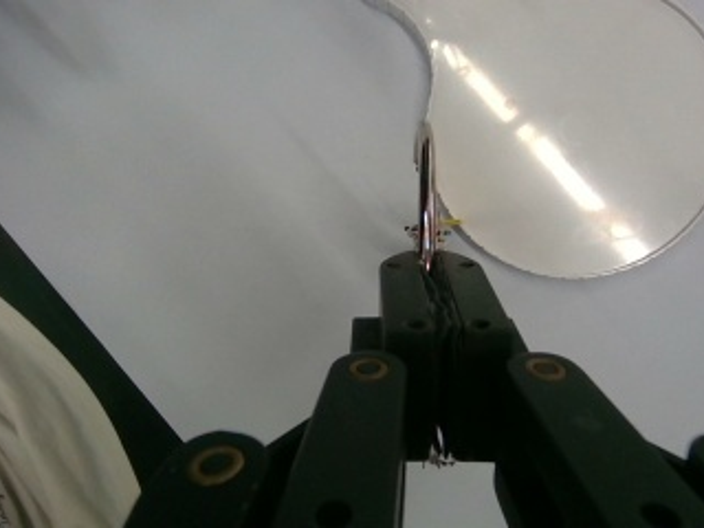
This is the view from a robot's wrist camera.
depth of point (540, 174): 26.8 cm.
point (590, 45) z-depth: 25.9 cm.
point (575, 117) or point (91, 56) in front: Point (575, 117).
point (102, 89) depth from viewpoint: 32.9 cm.
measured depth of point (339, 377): 7.2 cm.
